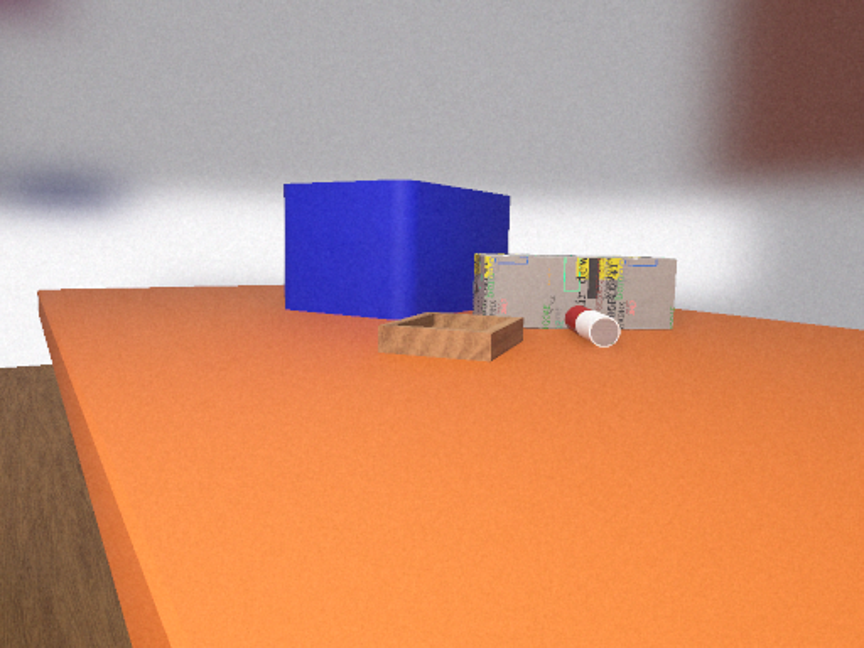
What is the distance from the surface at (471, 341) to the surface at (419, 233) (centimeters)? 18.2
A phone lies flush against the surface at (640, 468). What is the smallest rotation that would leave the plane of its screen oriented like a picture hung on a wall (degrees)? 90
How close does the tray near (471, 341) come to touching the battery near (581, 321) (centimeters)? 3.5
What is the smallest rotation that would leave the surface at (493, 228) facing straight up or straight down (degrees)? 90
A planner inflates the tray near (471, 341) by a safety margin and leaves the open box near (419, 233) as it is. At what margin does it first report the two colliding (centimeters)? 7.6
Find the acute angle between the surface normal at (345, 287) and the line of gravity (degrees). 90
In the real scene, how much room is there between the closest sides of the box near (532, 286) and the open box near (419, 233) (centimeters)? 3.2
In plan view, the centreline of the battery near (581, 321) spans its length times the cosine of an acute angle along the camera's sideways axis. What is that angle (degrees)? 89
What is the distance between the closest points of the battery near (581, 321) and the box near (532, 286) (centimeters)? 1.3
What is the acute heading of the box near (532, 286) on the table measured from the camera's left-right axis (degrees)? 4
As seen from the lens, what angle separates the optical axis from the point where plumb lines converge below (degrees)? 83
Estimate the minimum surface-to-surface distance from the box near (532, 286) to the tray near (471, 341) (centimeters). 4.6
